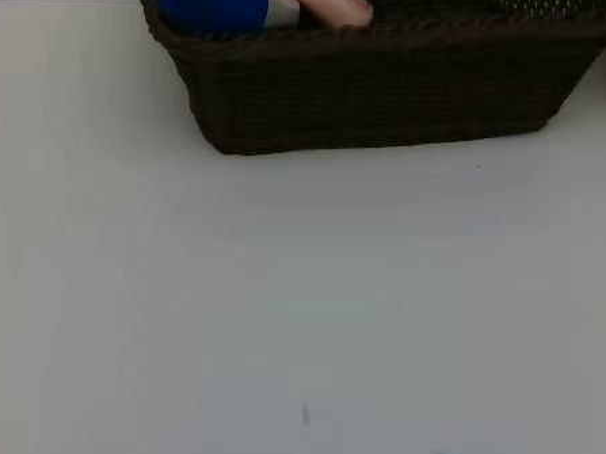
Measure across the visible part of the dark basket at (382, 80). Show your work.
True span ~ 24.8 cm
Edge pixels: (176, 71), (586, 71)
Apparent span = 586 - 176 = 410 px
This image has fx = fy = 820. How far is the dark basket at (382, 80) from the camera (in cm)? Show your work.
Distance from the camera = focal length * true span / apparent span = 820 * 24.8 / 410 = 49.6 cm
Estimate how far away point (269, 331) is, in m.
0.456
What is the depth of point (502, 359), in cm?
45.0
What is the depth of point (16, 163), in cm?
52.2
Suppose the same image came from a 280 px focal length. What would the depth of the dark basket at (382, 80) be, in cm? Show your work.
Distance from the camera = focal length * true span / apparent span = 280 * 24.8 / 410 = 16.9 cm
